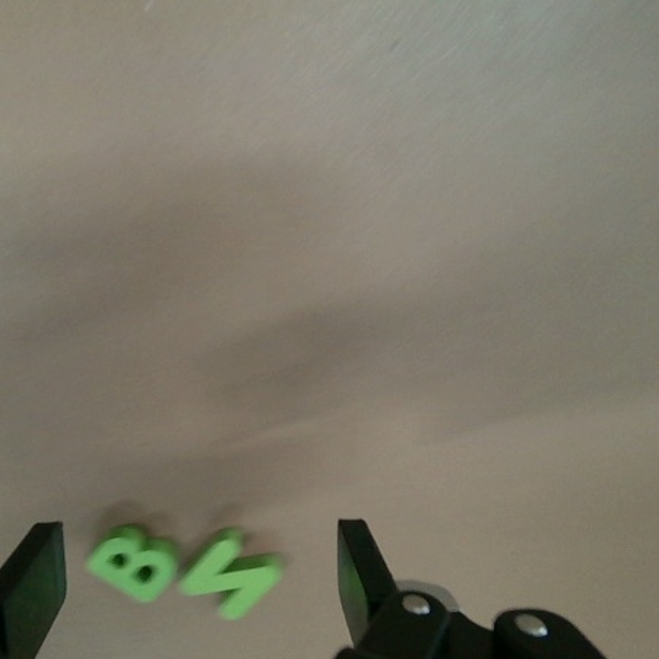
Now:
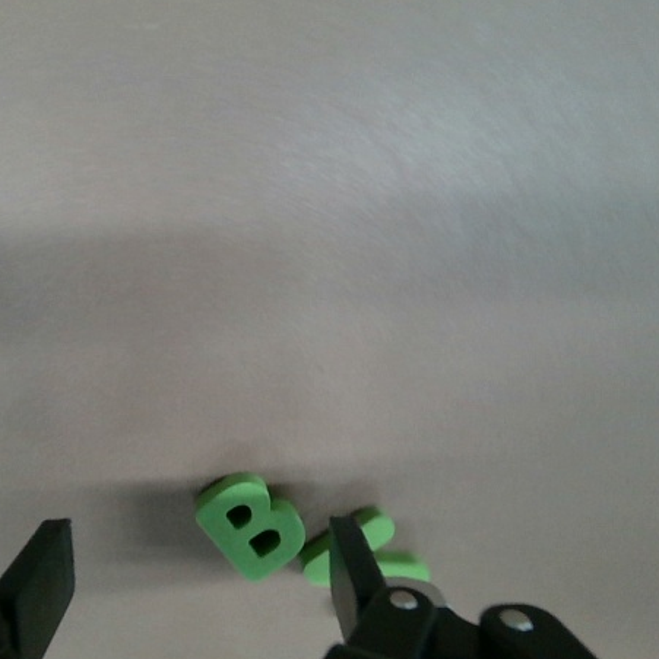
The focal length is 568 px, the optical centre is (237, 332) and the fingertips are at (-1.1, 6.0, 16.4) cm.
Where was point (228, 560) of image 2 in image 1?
[115, 591]
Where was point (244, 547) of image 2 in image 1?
[126, 581]
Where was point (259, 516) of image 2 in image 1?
[136, 557]
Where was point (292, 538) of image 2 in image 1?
[166, 570]
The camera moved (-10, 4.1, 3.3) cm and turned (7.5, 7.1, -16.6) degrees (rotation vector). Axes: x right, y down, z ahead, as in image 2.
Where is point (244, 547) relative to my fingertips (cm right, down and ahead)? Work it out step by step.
In image 1: (126, 581)
Lens distortion: small
Without the rotation = (126, 581) rotated by (-7.5, -7.1, 16.6) degrees = (-45, 629)
Disparity in x = -45 − 244 = -289 px
Pixels from centre = -45 − 237 = -282 px
Depth = (focal length × move right − pixels from centre × move ahead) / disparity = (568 × (-10) − (-282) × 3.3) / (-289) = (-5680 − (-930.6)) / (-289) = -4749.4 / (-289) = 16.4 cm
Right of the camera = (x − centre x) × depth / focal length = (244 − 237) × 16.4 / 568 = 0.2 cm
Down from the camera = (y − centre y) × depth / focal length = (547 − 332) × 16.4 / 568 = 6.2 cm
Offset = (right, down, depth) − fingertips = (0.2, 6.2, 16.4) − (-1.1, 6.0, 16.4) = (1.3, 0.2, 0.0) cm
If I closed now, would that point be between the fingertips? yes
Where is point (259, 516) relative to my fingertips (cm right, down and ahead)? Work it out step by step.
In image 1: (136, 557)
Lens distortion: small
Without the rotation = (136, 557) rotated by (-7.5, -7.1, 16.6) degrees = (-25, 604)
Disparity in x = -25 − 259 = -284 px
Pixels from centre = -25 − 237 = -262 px
Depth = (focal length × move right − pixels from centre × move ahead) / disparity = (568 × (-10) − (-262) × 3.3) / (-284) = (-5680 − (-864.6)) / (-284) = -4815.4 / (-284) = 17.0 cm
Right of the camera = (x − centre x) × depth / focal length = (259 − 237) × 17.0 / 568 = 0.7 cm
Down from the camera = (y − centre y) × depth / focal length = (516 − 332) × 17.0 / 568 = 5.5 cm
Offset = (right, down, depth) − fingertips = (0.7, 5.5, 17.0) − (-1.1, 6.0, 16.4) = (1.8, -0.5, 0.6) cm
If I closed now, would that point be between the fingertips? maybe
